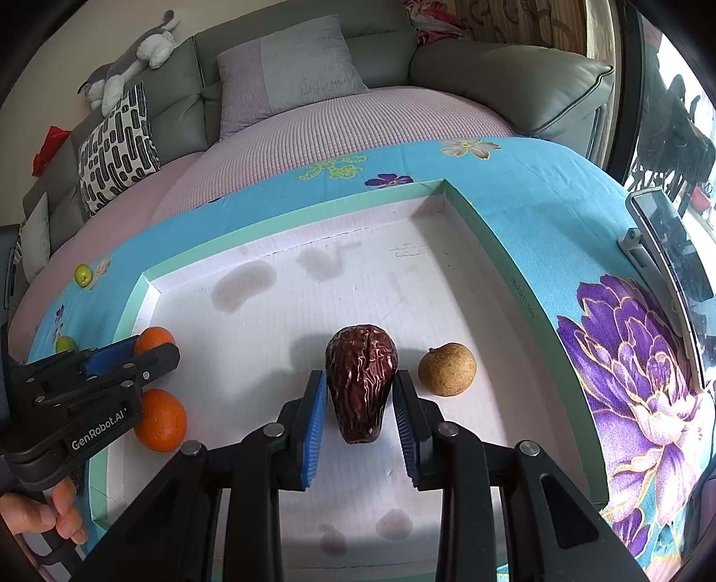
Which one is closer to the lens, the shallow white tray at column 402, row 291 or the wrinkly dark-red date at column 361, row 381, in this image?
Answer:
Pretty sure it's the wrinkly dark-red date.
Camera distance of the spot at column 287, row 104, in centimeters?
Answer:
I'd say 53.5 cm.
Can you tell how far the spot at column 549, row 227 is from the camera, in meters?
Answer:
The spot at column 549, row 227 sits about 0.178 m away.
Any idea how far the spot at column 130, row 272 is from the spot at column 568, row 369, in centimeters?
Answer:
~44.3 cm
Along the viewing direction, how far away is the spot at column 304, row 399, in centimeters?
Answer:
The spot at column 304, row 399 sits about 9.5 cm away.
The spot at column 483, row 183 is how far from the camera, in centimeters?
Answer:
The camera is 22.7 cm from the spot at column 483, row 183.
